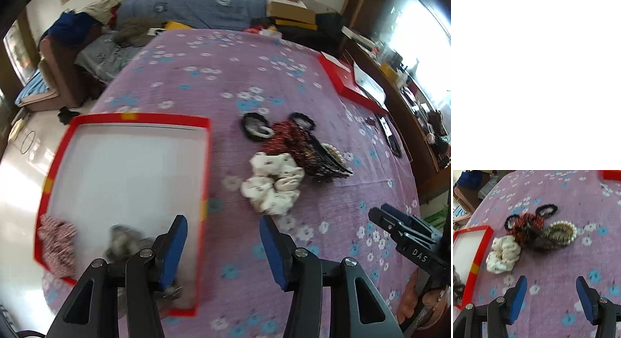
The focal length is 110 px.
How far into the scene is the purple flowered worktop seen at (616, 251), counting from the camera?
Options: 6.6 inches | 12.9 inches | 3.4 inches
6.6 inches
How far into the scene is the dark red scrunchie seen at (526, 226), counting from the camera?
Options: 4.6 inches | 2.3 inches | 1.1 inches | 9.1 inches
9.1 inches
How far into the scene is the red-rimmed tray seen at (478, 254), counting from the camera?
Options: 11.2 inches | 6.3 inches | 3.6 inches
11.2 inches
How far into the scene is the white scrunchie seen at (503, 254), counting from the camera?
Options: 9.2 inches | 18.9 inches | 6.4 inches | 13.2 inches
9.2 inches
How far into the scene is the spot at pixel (503, 237), counting from the camera?
Options: 14.3 inches | 6.2 inches | 9.4 inches | 21.8 inches
9.4 inches
How far into the scene is the spot at pixel (613, 234), counting from the camera?
Options: 1.7 inches | 7.2 inches | 14.7 inches | 3.5 inches
7.2 inches
Tell me the distance between the camera and the spot at pixel (512, 275).
Options: 9.3 inches | 14.6 inches | 23.0 inches | 36.2 inches
9.3 inches
